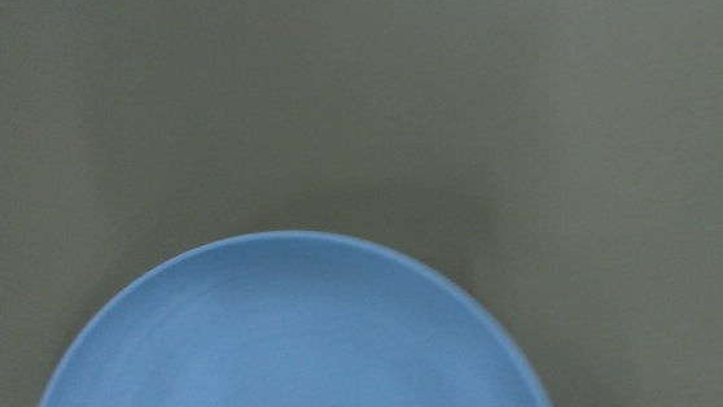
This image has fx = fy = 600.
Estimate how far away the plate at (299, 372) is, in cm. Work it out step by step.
Actual span ≈ 18.9 cm
Edges: (58, 366), (529, 366)
Apparent span = 529 - 58 = 471 px
Distance from the camera = focal length · actual span / apparent span = 600 · 18.9 / 471 = 24.1 cm
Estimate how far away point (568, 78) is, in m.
0.254
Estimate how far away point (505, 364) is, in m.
0.234
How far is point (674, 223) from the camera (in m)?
0.248
